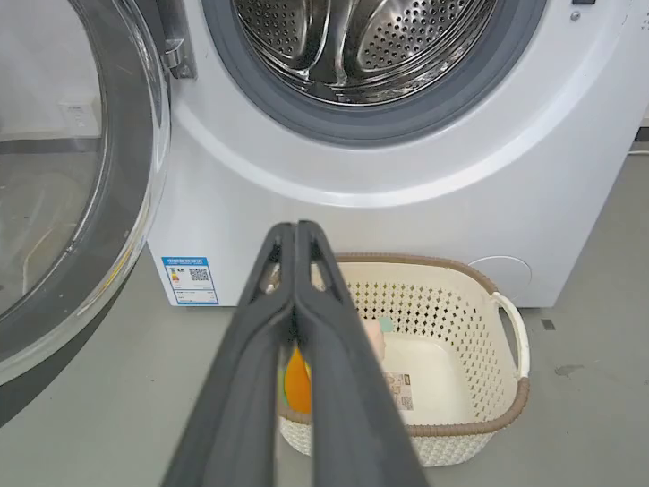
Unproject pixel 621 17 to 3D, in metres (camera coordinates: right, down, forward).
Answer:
(0.288, -0.218, 0.408)

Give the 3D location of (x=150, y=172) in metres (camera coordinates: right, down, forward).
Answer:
(-0.133, -0.054, 0.324)

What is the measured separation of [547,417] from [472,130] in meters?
0.40

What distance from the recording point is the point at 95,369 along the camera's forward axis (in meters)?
0.67

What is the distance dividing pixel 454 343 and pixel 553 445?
0.556ft

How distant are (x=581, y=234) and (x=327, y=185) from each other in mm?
342

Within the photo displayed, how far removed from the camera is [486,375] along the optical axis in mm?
562

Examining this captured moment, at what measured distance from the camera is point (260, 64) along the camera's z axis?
1.573 feet

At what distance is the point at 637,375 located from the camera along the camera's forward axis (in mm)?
644

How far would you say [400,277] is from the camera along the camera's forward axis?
62.4cm

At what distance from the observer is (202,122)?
50.0 centimetres

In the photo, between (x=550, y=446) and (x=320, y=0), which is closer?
(x=550, y=446)

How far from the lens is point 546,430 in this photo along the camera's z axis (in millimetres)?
592

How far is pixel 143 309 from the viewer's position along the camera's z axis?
74.9cm

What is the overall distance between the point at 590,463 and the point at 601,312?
0.846ft

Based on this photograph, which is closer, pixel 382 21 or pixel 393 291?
pixel 393 291

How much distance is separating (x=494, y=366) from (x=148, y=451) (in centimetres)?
45.1

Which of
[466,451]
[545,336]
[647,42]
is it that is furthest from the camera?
[545,336]

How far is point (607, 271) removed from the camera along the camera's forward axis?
789 mm

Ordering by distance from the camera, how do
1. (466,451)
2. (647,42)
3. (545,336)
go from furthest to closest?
1. (545,336)
2. (466,451)
3. (647,42)

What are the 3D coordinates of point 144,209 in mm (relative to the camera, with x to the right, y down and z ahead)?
(-137, -25, 325)

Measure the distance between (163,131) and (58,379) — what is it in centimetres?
53.1

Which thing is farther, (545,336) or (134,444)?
(545,336)
